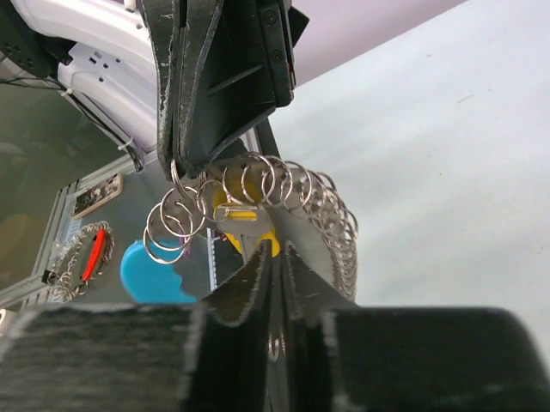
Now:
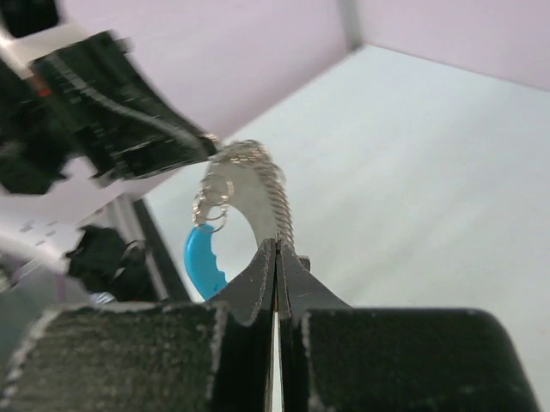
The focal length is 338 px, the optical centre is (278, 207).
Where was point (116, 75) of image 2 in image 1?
moved
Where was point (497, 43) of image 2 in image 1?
out of view
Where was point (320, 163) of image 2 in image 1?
[485, 101]
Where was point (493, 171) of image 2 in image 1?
out of view
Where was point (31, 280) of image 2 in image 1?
[153, 168]
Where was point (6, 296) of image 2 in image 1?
[134, 178]
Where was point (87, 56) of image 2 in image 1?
out of view
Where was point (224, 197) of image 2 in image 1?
moved
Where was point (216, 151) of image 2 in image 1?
moved
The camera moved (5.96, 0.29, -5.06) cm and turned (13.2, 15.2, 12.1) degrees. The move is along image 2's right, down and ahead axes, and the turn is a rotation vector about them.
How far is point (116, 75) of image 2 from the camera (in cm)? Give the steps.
Same point in image 1: it moved, so can't triangulate
Estimated depth ≈ 24.4 cm
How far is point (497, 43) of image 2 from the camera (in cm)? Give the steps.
Same point in image 1: out of view, so can't triangulate
Estimated depth ≈ 59.8 cm
